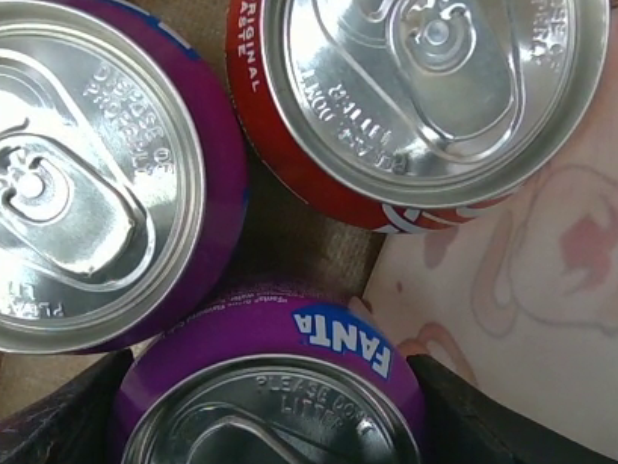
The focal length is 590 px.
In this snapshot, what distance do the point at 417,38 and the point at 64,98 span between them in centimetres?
5.3

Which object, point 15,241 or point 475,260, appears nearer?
point 15,241

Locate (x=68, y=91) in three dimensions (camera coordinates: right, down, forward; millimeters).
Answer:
(-35, -20, 86)

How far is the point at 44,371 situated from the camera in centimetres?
20.4

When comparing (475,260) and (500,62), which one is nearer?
(500,62)

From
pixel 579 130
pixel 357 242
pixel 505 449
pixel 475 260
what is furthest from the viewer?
pixel 357 242

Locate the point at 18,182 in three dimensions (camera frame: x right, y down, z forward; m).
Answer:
(-0.043, -0.007, 0.087)

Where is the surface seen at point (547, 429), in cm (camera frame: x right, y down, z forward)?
(3.8, 3.1, 9.2)

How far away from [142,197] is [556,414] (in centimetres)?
7.9

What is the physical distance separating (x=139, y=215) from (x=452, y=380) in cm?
6.9

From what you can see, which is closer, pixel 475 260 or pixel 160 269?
pixel 160 269

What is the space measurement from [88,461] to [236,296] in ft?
0.129

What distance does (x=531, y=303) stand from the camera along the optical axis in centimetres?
11.5

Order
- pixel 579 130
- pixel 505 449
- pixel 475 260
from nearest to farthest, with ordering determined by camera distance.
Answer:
pixel 505 449 → pixel 579 130 → pixel 475 260

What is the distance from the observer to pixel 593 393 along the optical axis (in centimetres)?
9.4

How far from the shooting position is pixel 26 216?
3.46 inches

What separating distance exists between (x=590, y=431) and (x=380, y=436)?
3.4 cm

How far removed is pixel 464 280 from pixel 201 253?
73 millimetres

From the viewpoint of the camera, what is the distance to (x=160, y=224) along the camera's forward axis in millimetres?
91

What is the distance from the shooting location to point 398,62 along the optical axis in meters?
0.092

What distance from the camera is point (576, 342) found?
0.326 feet

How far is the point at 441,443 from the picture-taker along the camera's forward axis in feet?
0.352

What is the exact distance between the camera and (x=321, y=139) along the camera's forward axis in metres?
0.093
